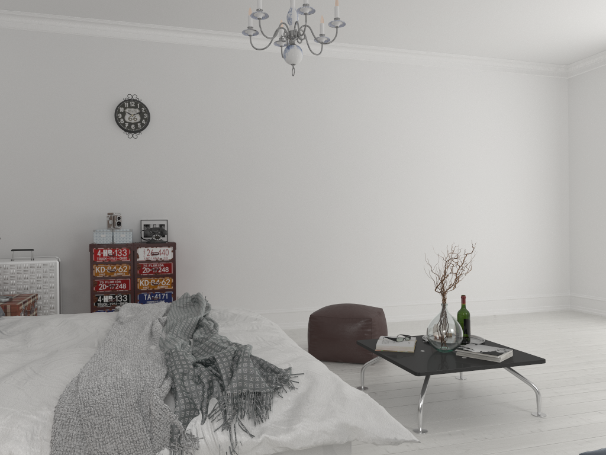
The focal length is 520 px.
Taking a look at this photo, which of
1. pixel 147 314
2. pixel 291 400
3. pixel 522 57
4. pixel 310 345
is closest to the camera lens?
pixel 291 400

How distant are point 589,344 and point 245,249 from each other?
332 centimetres

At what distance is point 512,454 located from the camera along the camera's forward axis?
245cm

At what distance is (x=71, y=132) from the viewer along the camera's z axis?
491 cm

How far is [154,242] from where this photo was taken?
4893mm

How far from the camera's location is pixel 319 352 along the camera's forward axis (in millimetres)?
4132

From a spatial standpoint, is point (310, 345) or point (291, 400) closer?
point (291, 400)

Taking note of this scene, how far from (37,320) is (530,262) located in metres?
5.51

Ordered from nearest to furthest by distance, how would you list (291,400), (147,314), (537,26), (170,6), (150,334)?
1. (291,400)
2. (150,334)
3. (147,314)
4. (170,6)
5. (537,26)

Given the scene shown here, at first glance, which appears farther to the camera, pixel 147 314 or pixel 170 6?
pixel 170 6

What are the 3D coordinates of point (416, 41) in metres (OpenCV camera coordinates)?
(1.20, -1.98, 5.57)

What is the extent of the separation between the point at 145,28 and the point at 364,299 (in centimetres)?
356

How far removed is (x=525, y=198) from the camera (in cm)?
639

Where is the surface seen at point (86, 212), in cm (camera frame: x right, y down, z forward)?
(-204, -14, 495)

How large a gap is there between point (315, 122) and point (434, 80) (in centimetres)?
154

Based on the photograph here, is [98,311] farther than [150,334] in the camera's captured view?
Yes

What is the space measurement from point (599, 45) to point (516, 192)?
5.92ft

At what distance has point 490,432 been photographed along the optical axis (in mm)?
2708

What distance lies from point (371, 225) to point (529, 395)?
9.21 ft

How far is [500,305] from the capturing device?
6.27 m

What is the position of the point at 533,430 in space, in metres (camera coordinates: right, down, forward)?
(1.20, 1.05, 2.73)

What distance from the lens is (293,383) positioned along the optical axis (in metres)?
1.94

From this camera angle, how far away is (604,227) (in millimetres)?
6073
